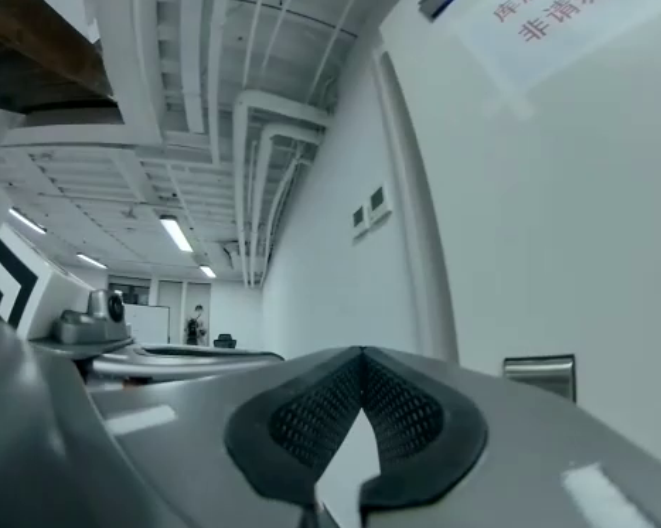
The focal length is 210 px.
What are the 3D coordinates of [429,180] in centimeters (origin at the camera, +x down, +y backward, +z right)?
(-12.3, -27.7, 14.4)

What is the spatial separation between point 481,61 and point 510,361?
1.267 feet

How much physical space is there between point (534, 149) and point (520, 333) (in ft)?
0.626

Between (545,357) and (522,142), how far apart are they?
221 mm

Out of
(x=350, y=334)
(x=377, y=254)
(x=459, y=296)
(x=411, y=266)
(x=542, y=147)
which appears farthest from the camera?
(x=350, y=334)

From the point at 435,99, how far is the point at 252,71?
108.3 centimetres

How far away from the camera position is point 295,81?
0.988m

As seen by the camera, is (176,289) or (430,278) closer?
(430,278)

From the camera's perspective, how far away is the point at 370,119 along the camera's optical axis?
58.1 cm

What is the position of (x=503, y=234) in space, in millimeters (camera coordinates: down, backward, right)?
(-29, -180, 181)

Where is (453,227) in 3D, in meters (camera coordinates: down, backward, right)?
(-0.045, -0.240, 0.155)

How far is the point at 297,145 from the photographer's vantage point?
120.3 centimetres

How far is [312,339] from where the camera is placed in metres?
1.033

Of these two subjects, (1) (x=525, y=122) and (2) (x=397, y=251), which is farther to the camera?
(2) (x=397, y=251)

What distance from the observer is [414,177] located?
0.379 meters

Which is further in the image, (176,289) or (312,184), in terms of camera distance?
(176,289)

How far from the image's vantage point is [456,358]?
0.274 m

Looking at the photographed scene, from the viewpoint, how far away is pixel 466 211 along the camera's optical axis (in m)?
0.223

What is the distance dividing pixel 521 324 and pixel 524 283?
0.041 m

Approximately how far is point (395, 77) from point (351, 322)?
72.2 centimetres

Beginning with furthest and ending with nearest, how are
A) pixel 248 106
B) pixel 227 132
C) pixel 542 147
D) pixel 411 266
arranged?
pixel 227 132 → pixel 248 106 → pixel 411 266 → pixel 542 147

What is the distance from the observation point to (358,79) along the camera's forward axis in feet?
2.257

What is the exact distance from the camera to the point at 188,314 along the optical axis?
340.5 cm
